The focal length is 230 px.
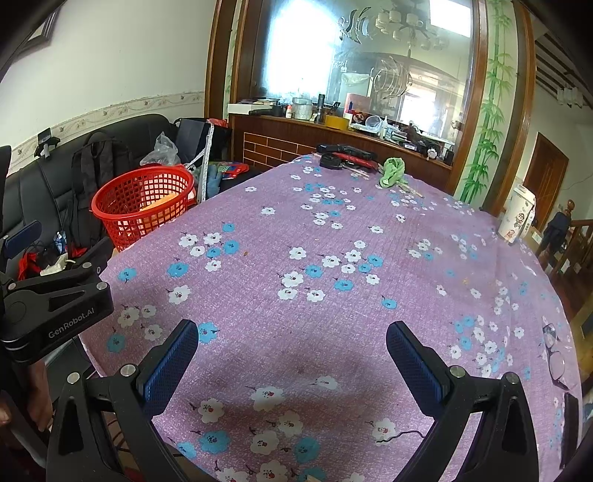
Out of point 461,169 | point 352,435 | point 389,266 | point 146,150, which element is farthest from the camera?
point 146,150

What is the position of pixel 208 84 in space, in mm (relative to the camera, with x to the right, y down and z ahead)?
(-553, -1120, 1093)

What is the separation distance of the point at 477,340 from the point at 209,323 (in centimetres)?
32.5

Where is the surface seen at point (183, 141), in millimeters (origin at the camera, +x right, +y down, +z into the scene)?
(-599, -624, 1025)

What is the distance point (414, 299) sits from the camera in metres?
0.257

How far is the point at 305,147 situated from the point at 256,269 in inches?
34.99

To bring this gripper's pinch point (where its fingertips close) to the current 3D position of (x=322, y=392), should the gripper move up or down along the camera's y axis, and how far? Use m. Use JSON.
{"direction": "down", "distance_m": 0.076}

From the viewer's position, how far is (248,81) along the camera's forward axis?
1.065 meters

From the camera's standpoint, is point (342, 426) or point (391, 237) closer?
point (342, 426)

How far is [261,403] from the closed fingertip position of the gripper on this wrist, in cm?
8.4

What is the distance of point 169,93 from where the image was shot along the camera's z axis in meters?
1.091

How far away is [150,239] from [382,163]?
2.897 feet

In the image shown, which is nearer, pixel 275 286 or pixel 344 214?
pixel 275 286

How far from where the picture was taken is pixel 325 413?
147 millimetres

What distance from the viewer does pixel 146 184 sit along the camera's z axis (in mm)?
409

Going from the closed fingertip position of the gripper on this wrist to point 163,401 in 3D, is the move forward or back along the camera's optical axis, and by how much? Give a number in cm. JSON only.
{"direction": "back", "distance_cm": 6.7}

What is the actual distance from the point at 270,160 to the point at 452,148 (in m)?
0.915

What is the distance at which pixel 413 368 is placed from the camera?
75 mm

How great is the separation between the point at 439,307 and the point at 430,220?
291mm

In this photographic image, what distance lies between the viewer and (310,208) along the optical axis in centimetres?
40.5

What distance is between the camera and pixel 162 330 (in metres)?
0.182

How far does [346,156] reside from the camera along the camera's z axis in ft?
2.097

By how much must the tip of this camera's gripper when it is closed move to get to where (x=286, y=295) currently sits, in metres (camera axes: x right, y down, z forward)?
(-0.008, 0.007, 0.115)

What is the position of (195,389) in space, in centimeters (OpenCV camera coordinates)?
(-7.8, 10.6, 14.6)

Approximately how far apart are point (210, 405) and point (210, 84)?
163.0 centimetres

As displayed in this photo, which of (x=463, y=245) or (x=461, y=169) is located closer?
(x=463, y=245)

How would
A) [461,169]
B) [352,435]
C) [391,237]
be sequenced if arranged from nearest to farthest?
[352,435], [391,237], [461,169]
